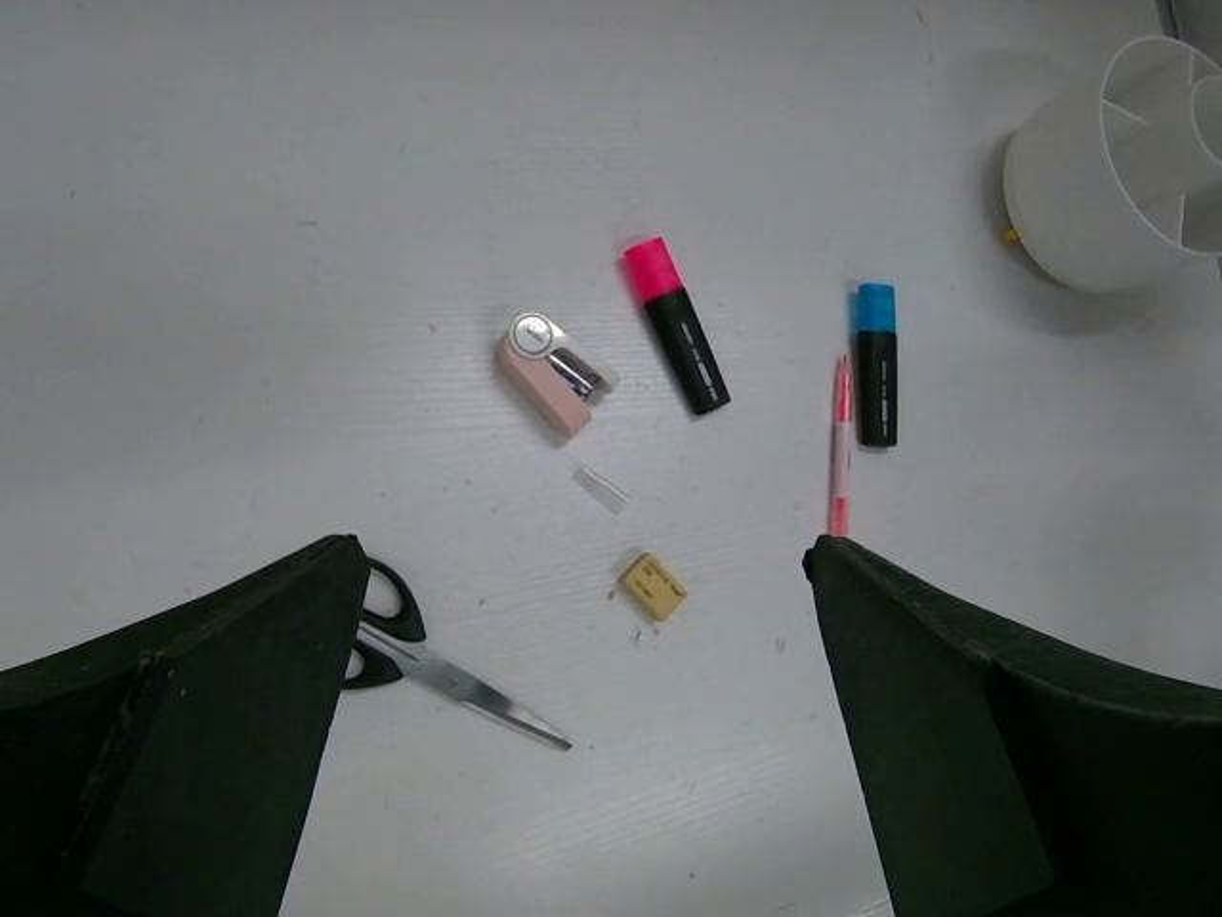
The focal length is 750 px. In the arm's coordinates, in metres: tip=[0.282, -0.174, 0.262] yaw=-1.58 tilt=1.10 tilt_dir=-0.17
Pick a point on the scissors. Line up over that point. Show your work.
Scissors: at (392, 650)
Going straight down, the gripper lands at: (453, 587)
Offset right in the picture ≈ -0.030 m
Offset up in the picture ≈ -0.031 m
Picture right, in the arm's axes = (cos(yaw), sin(yaw)) = (cos(-1.58), sin(-1.58)) = (-0.009, -1.000)
Picture up, in the arm's axes = (-sin(yaw), cos(yaw)) = (1.000, -0.009)
Move = offset right × picture right + offset up × picture up = -0.030 × (-0.009, -1.000) + (-0.031) × (1.000, -0.009) = (-0.031, 0.030) m
New position = tip + move = (0.282, -0.174) + (-0.031, 0.030) = (0.251, -0.144) m
Distance to move = √((-0.031)² + 0.030²) = 0.043 m
Already lined up (within 0.02 m)? 0.043 ≥ 0.02, so no
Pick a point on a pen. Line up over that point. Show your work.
Pen: at (842, 402)
Going straight down, the gripper lands at: (453, 587)
Offset right in the picture ≈ 0.238 m
Offset up in the picture ≈ 0.118 m
Picture right, in the arm's axes = (cos(yaw), sin(yaw)) = (cos(-1.58), sin(-1.58)) = (-0.009, -1.000)
Picture up, in the arm's axes = (-sin(yaw), cos(yaw)) = (1.000, -0.009)
Move = offset right × picture right + offset up × picture up = 0.238 × (-0.009, -1.000) + 0.118 × (1.000, -0.009) = (0.116, -0.239) m
New position = tip + move = (0.282, -0.174) + (0.116, -0.239) = (0.398, -0.413) m
Distance to move = √(0.116² + (-0.239)²) = 0.266 m
Already lined up (within 0.02 m)? 0.266 ≥ 0.02, so no
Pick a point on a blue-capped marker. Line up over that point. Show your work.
Blue-capped marker: at (875, 344)
Going straight down, the gripper lands at: (453, 587)
Offset right in the picture ≈ 0.256 m
Offset up in the picture ≈ 0.153 m
Picture right, in the arm's axes = (cos(yaw), sin(yaw)) = (cos(-1.58), sin(-1.58)) = (-0.009, -1.000)
Picture up, in the arm's axes = (-sin(yaw), cos(yaw)) = (1.000, -0.009)
Move = offset right × picture right + offset up × picture up = 0.256 × (-0.009, -1.000) + 0.153 × (1.000, -0.009) = (0.151, -0.257) m
New position = tip + move = (0.282, -0.174) + (0.151, -0.257) = (0.433, -0.431) m
Distance to move = √(0.151² + (-0.257)²) = 0.298 m
Already lined up (within 0.02 m)? 0.298 ≥ 0.02, so no
